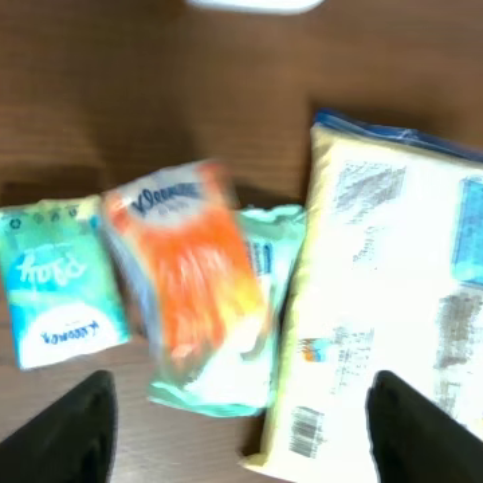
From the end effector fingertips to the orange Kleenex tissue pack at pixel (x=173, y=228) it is 117 mm.
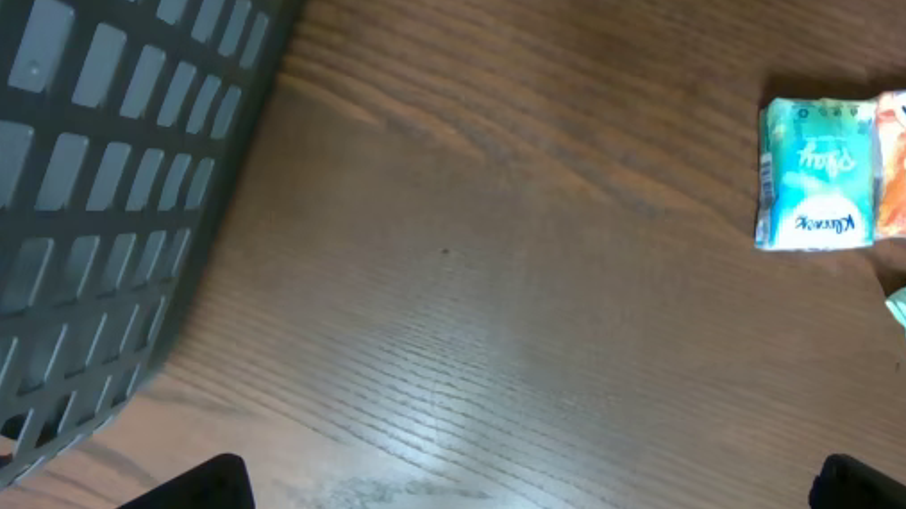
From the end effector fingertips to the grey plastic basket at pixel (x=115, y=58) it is 191 mm.
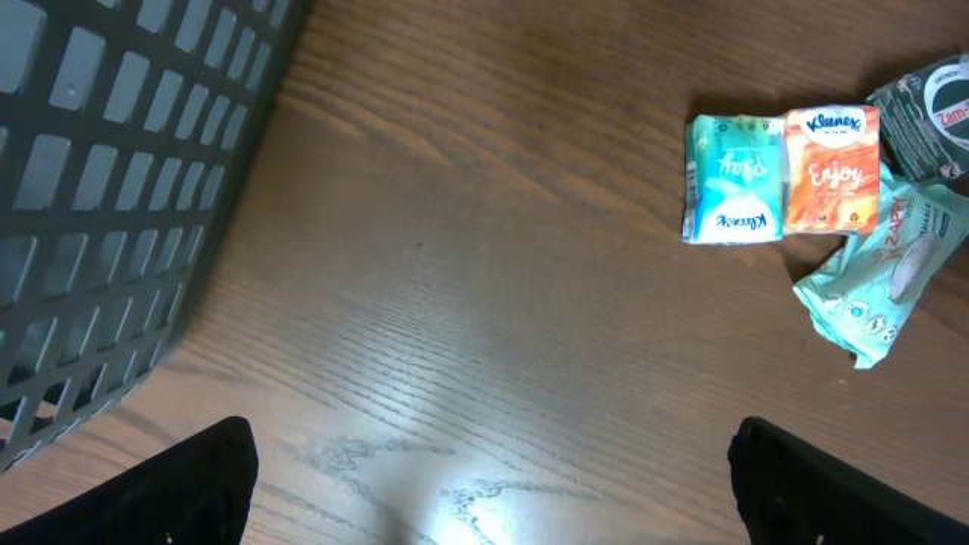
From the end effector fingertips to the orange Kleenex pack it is 296 mm.
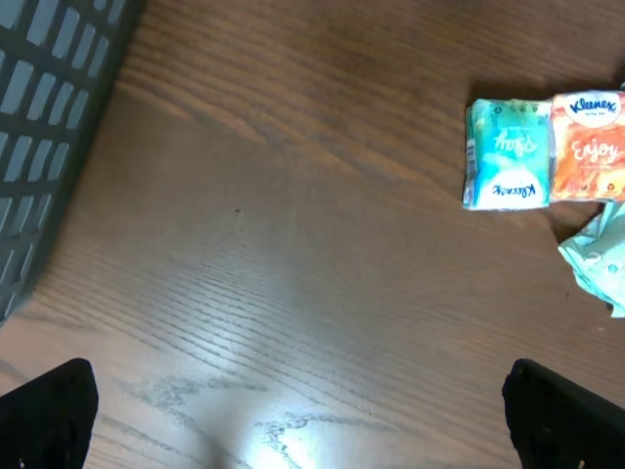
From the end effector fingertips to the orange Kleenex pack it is 296 mm.
